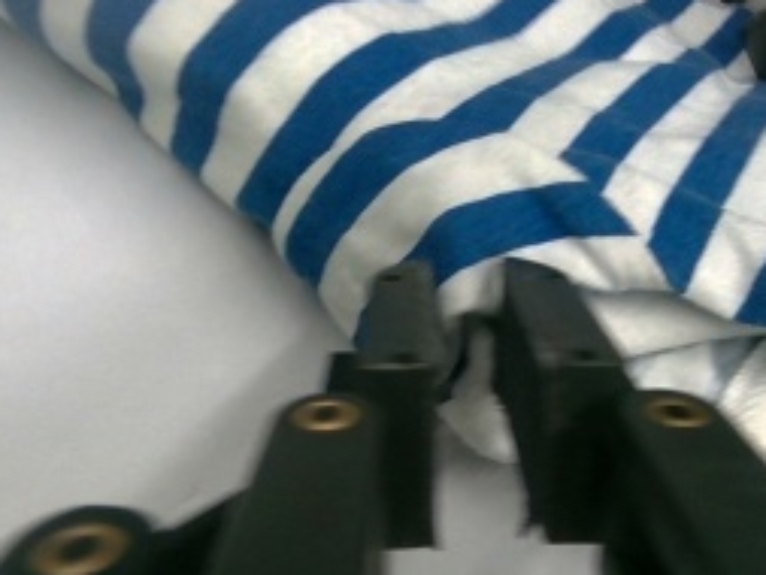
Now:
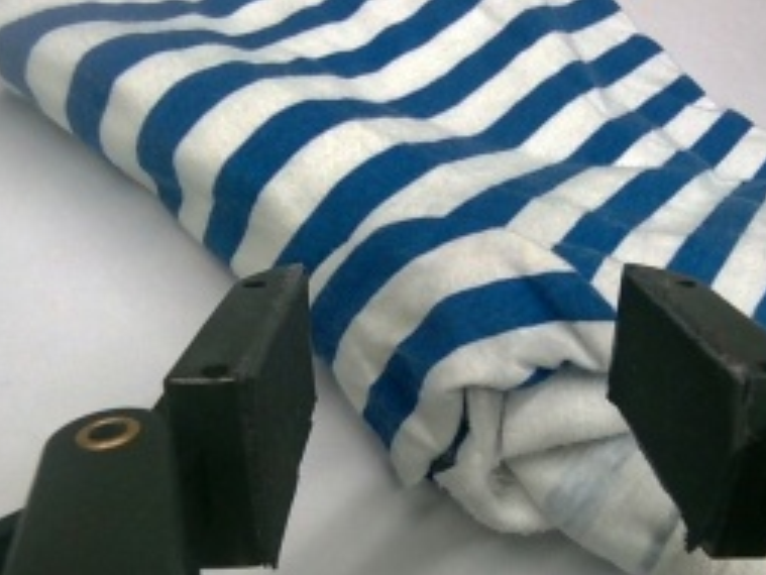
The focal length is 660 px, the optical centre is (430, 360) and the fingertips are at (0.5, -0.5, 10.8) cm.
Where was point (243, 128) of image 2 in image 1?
[206, 14]
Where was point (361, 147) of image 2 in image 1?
[343, 38]
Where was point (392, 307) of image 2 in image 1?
[385, 223]
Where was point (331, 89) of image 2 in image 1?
out of view
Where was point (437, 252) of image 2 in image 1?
[433, 161]
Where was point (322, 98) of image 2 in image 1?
out of view
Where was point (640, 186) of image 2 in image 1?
[652, 82]
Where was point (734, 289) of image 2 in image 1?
[755, 194]
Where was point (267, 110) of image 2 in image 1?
out of view
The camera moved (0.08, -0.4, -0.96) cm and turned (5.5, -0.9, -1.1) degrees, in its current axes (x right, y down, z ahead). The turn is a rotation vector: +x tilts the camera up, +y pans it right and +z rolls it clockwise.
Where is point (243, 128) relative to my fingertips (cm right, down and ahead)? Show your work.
Match in image 1: (206, 14)
Lens distortion: small
Without the rotation = (206, 14) rotated by (-5.5, 0.9, 1.1) degrees = (233, 89)
Parallax in y = 89 - 128 = -39 px
Pixels from centre = 89 - 360 = -271 px
Depth = (focal length · move down - pixels from centre · move ahead) / parallax = (660 · (-0.4) - (-271) · (-0.96)) / (-39) = (-264 - 260.16) / (-39) = -524.16 / (-39) = 13.4 cm
Right of the camera = (x - centre x) · depth / focal length = (243 - 430) · 13.4 / 660 = -3.8 cm
Down from the camera = (y - centre y) · depth / focal length = (128 - 360) · 13.4 / 660 = -4.7 cm
Offset = (right, down, depth) - fingertips = (-3.8, -4.7, 13.4) - (0.5, -0.5, 10.8) = (-4.3, -4.2, 2.6) cm
Would closing now pinch that exact spot? no
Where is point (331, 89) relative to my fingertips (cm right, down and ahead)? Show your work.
Match in image 1: out of view, so can't triangulate
Depth ≈ 14.1 cm
Right of the camera = (x - centre x) · depth / focal length = (331 - 430) · 14.1 / 660 = -2.1 cm
Down from the camera = (y - centre y) · depth / focal length = (89 - 360) · 14.1 / 660 = -5.8 cm
Offset = (right, down, depth) - fingertips = (-2.1, -5.8, 14.1) - (0.5, -0.5, 10.8) = (-2.6, -5.3, 3.3) cm
Would closing now pinch that exact spot? no
